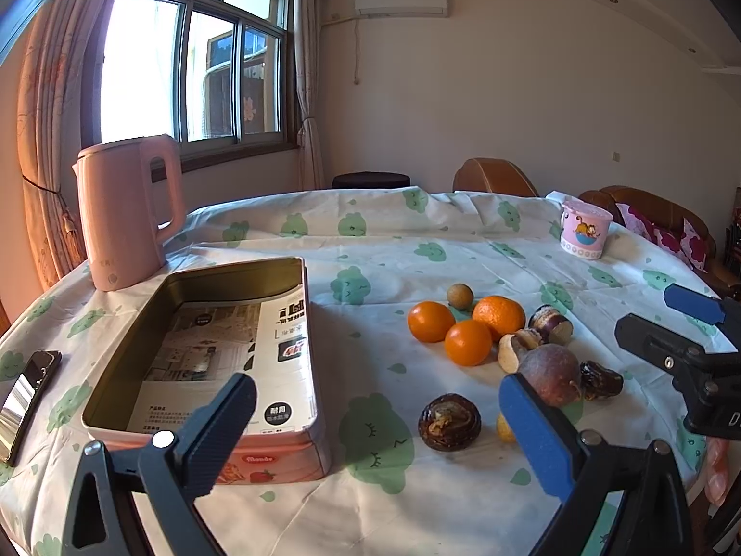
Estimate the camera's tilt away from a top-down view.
~62°.

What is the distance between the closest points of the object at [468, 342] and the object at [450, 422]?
~1.8 inches.

